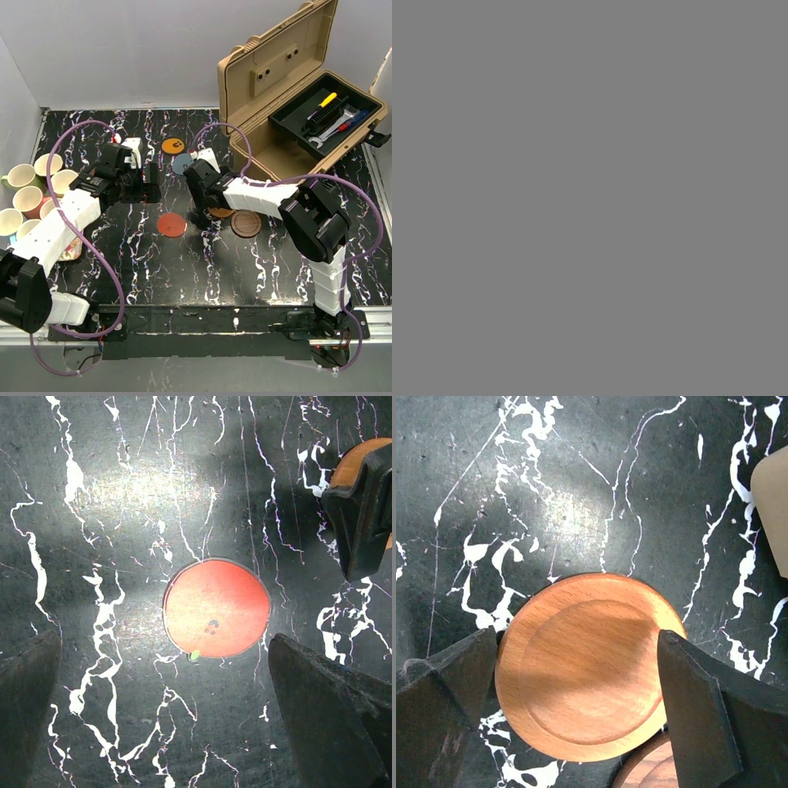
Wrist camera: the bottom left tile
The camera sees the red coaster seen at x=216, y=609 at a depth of 279 millimeters.
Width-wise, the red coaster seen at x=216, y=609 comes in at 89 millimeters.
